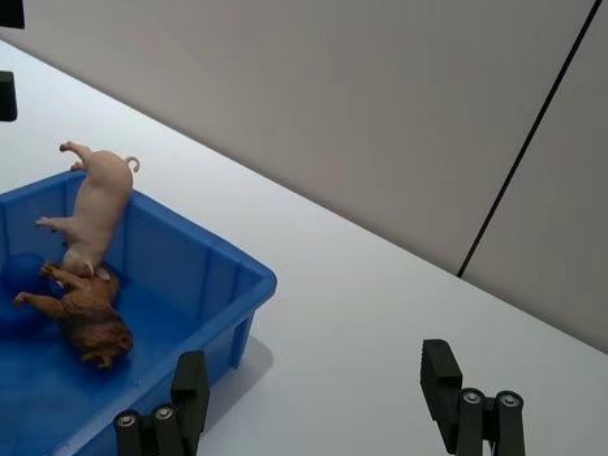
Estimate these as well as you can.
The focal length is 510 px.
Operator: Give me the depth of the reddish-brown doll @ x=89, y=319. Use metres.
Robot: 0.312
Operator: Depth of the blue box @ x=214, y=258 from the viewer? Use metres.
Robot: 0.339
Operator: Depth reading at the pale pink doll @ x=96, y=205? Use metres.
Robot: 0.337
